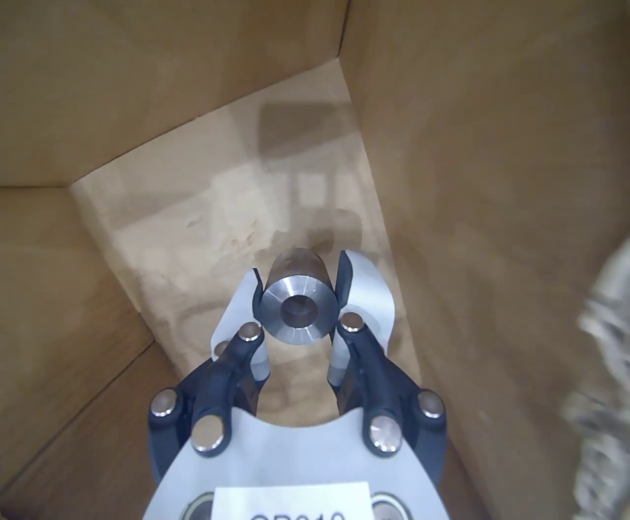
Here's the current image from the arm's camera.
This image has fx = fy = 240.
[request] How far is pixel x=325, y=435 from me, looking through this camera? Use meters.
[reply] around 0.068 meters
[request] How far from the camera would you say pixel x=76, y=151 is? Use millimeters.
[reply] around 134 millimeters
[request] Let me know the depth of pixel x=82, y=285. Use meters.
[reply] around 0.166 meters
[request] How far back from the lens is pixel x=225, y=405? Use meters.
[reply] around 0.070 meters
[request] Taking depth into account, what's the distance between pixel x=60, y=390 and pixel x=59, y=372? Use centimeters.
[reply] around 1.0 centimeters
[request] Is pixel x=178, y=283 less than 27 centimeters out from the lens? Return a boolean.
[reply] true
